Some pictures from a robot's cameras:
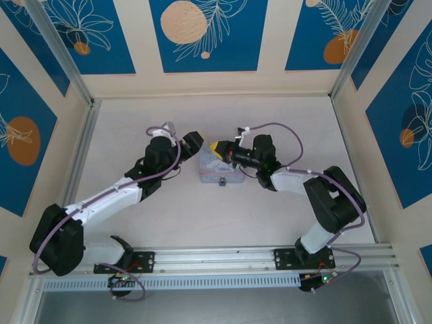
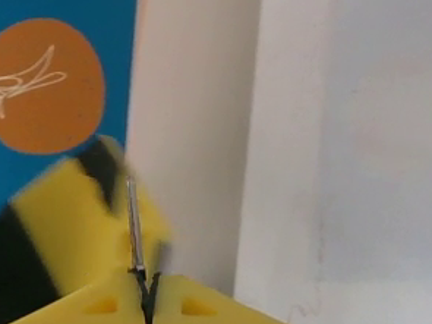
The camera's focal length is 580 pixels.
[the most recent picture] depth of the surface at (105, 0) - 25.9 inches
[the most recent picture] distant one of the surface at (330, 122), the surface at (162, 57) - the surface at (162, 57)
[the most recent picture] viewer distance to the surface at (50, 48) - 25.6 inches
